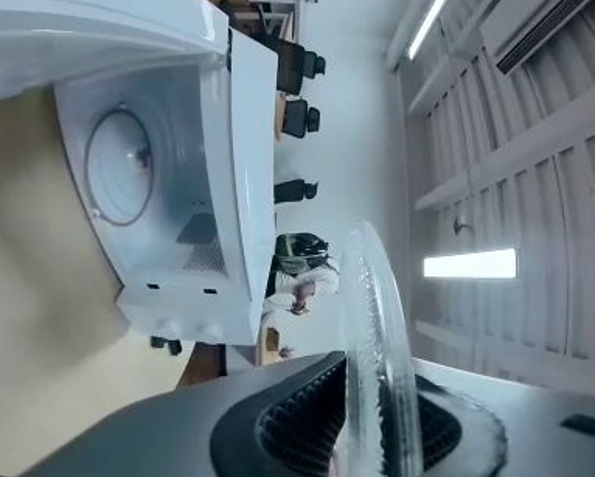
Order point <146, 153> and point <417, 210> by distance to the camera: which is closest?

Point <146, 153> is closer to the camera.

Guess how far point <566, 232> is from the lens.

I'd estimate 3.5 ft.

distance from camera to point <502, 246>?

It's about 5.8 ft away.

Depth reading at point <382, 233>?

10.4 ft, roughly.

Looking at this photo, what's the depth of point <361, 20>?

Roughly 10.4 ft from the viewpoint.

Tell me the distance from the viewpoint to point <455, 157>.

I'd estimate 8.4 ft.

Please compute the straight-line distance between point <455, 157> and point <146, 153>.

It's about 10.9 ft.

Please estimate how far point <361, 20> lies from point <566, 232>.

Roughly 14.8 ft.

